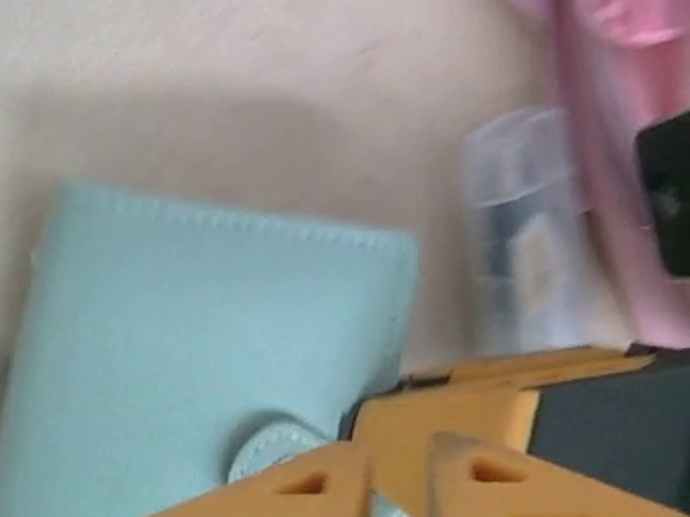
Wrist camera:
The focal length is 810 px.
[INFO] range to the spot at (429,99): 238 mm
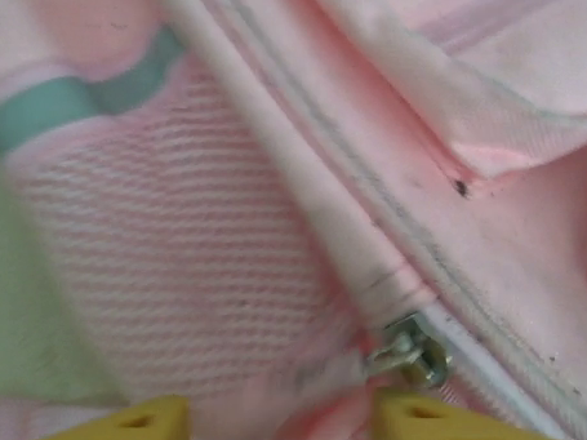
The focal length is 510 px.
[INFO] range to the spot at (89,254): 98 mm
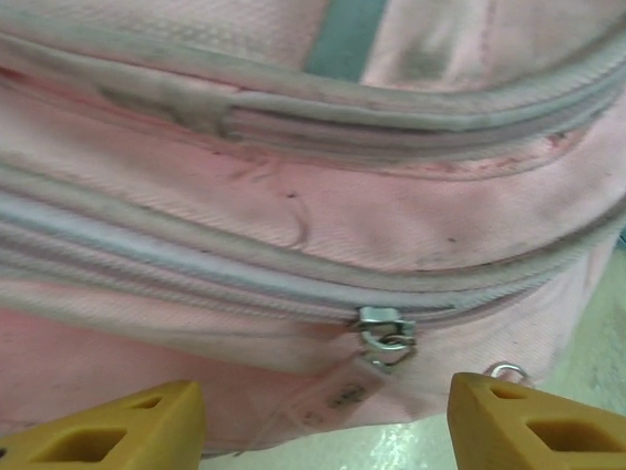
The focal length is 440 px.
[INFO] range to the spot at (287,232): 83 mm
